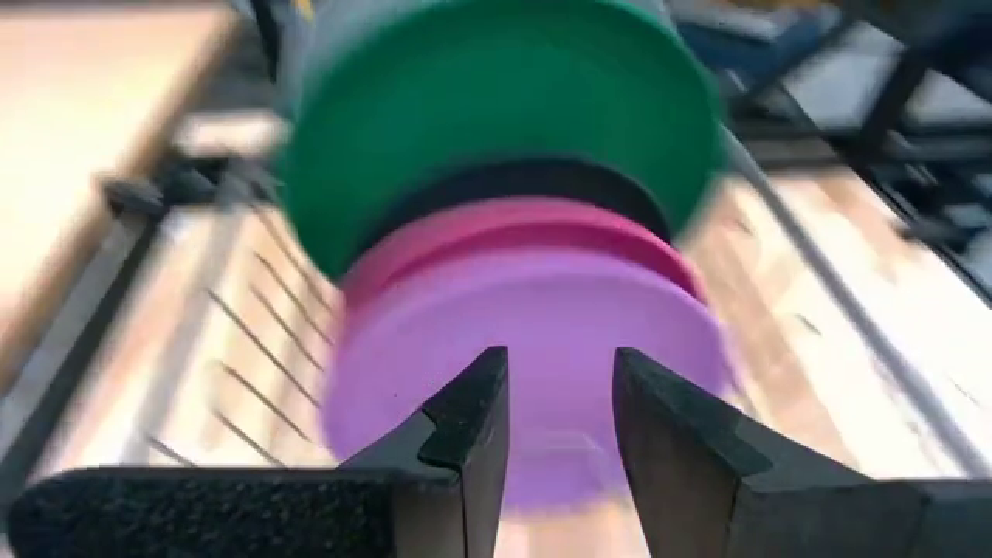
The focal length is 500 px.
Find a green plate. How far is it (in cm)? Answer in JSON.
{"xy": [484, 79], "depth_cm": 22.5}
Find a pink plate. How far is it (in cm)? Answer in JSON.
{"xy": [563, 303], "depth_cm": 18.4}
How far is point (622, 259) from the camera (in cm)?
19.6
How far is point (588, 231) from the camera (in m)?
0.198
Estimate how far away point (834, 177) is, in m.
0.548
